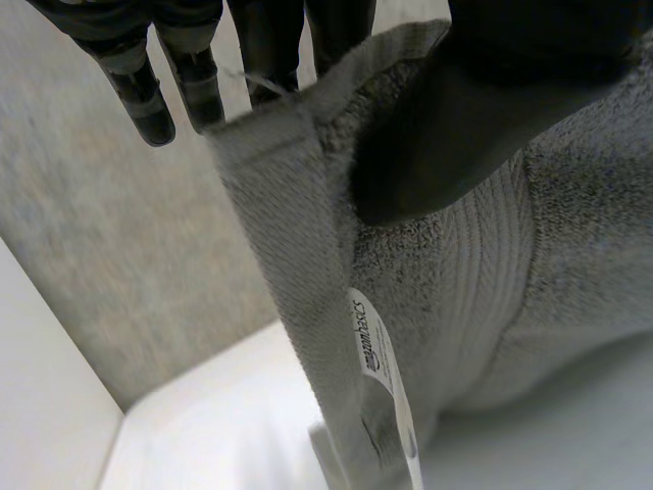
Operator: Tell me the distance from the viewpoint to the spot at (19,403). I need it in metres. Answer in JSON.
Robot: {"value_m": 0.459}
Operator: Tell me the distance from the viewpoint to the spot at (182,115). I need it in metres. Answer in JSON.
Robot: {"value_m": 0.651}
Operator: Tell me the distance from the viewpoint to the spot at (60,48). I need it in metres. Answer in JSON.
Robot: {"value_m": 0.587}
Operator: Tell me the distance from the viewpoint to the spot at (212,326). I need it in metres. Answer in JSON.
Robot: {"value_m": 0.712}
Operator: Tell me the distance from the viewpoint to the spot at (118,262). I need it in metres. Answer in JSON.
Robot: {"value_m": 0.653}
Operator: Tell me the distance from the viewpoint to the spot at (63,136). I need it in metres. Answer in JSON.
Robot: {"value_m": 0.605}
